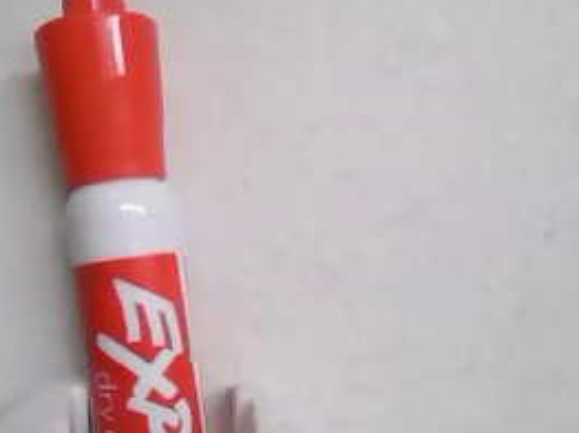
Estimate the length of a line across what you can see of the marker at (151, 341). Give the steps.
Physical size ~ 1.6 cm
Edges: (88, 350), (189, 337)
Apparent size = sqrt((189 - 88)**2 + (350 - 337)**2) = 102 px
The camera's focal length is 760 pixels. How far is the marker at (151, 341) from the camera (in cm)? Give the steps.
Distance from the camera = focal length * physical size / apparent size = 760 * 1.6 / 102 = 11.9 cm
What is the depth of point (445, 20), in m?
0.13
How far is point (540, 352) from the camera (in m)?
0.13
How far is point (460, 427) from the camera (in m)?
0.13
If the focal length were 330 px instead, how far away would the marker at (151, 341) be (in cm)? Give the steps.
Distance from the camera = focal length * physical size / apparent size = 330 * 1.6 / 102 = 5.2 cm
